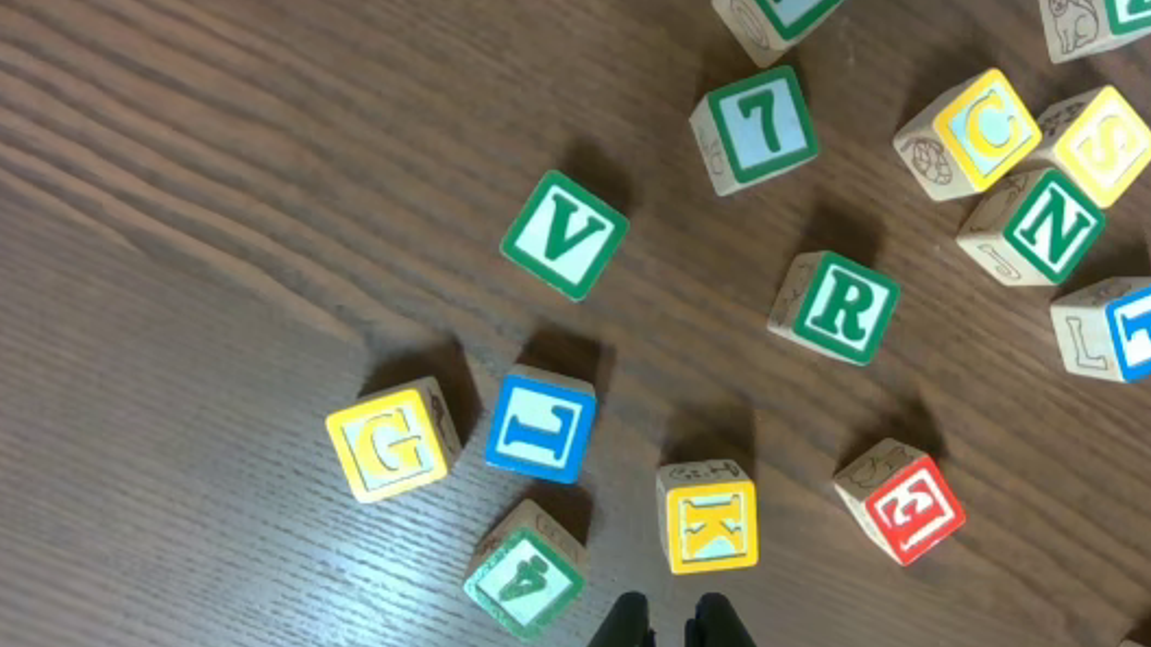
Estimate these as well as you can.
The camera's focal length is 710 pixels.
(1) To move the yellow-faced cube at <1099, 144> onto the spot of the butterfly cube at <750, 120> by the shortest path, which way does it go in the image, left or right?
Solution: left
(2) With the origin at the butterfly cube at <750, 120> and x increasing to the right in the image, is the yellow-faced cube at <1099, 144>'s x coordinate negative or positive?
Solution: positive
